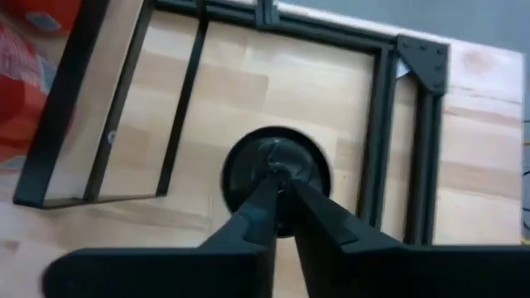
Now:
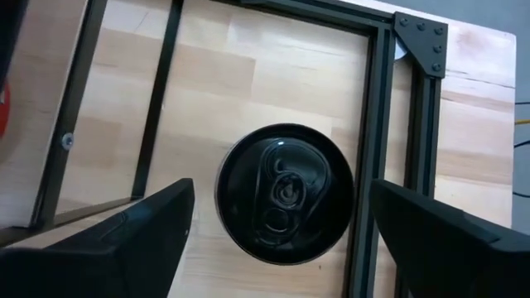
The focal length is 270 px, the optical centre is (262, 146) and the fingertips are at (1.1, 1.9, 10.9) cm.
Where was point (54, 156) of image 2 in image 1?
[101, 147]
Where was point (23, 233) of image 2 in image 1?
[78, 201]
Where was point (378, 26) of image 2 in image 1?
[381, 47]
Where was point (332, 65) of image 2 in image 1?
[338, 82]
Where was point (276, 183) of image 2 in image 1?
[268, 173]
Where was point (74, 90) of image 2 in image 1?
[121, 99]
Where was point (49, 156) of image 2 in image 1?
[99, 147]
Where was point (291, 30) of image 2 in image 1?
[301, 50]
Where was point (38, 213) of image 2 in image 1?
[89, 190]
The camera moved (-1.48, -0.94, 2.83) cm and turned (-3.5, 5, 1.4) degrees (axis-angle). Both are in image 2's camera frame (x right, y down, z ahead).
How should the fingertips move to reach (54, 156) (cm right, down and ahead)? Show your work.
Match in image 1: (101, 147)
Lens distortion: small
Corrected for the turn = (101, 147) rotated by (3.5, -5, -1.4) degrees = (67, 135)
Disparity in y = 135 − 156 = -21 px
Pixels from centre = 135 − 146 = -11 px
Depth = (focal length × move down − pixels from centre × move ahead) / disparity = (270 × (-0.94) − (-11) × 2.83) / (-21) = (-253.8 − (-31.13)) / (-21) = -222.67 / (-21) = 10.6 cm
Right of the camera = (x − centre x) × depth / focal length = (54 − 262) × 10.6 / 270 = -8.2 cm
Down from the camera = (y − centre y) × depth / focal length = (156 − 146) × 10.6 / 270 = 0.4 cm
Offset = (right, down, depth) − fingertips = (-8.2, 0.4, 10.6) − (1.1, 1.9, 10.9) = (-9.3, -1.5, -0.3) cm
Is that point where the fingertips would close? no
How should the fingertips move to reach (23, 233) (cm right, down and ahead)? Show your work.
Match in image 1: (78, 201)
Lens distortion: small
Corrected for the turn = (78, 201) rotated by (3.5, -5, -1.4) degrees = (45, 192)
Disparity in y = 192 − 233 = -41 px
Pixels from centre = 192 − 146 = 46 px
Depth = (focal length × move down − pixels from centre × move ahead) / disparity = (270 × (-0.94) − 46 × 2.83) / (-41) = (-253.8 − 130.18) / (-41) = -383.98 / (-41) = 9.4 cm
Right of the camera = (x − centre x) × depth / focal length = (23 − 262) × 9.4 / 270 = -8.3 cm
Down from the camera = (y − centre y) × depth / focal length = (233 − 146) × 9.4 / 270 = 3.0 cm
Offset = (right, down, depth) − fingertips = (-8.3, 3.0, 9.4) − (1.1, 1.9, 10.9) = (-9.4, 1.1, -1.5) cm
Is that point where the fingertips would close? no
